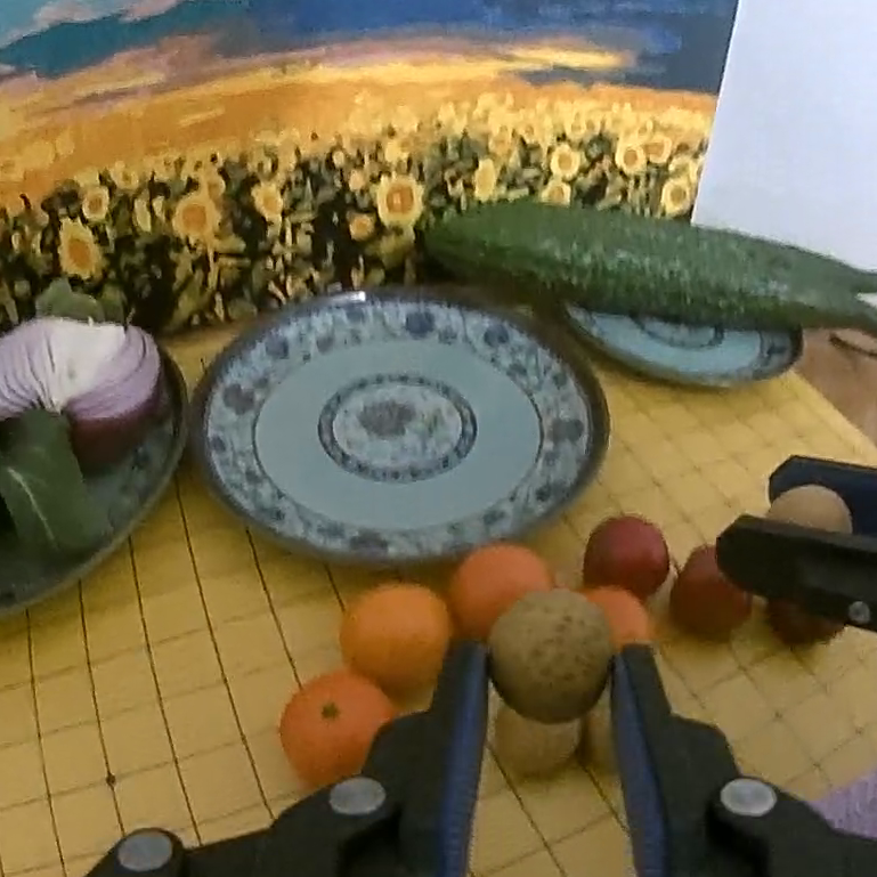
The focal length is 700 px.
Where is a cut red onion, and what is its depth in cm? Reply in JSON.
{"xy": [92, 403], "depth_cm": 22.0}
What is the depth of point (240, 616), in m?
0.223
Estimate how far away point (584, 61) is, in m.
0.341
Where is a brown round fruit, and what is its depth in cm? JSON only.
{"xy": [551, 656], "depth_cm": 11.5}
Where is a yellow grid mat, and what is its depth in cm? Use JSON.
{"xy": [115, 688], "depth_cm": 19.4}
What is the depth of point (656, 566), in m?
0.235
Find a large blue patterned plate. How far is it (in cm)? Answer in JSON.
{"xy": [571, 437], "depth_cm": 29.2}
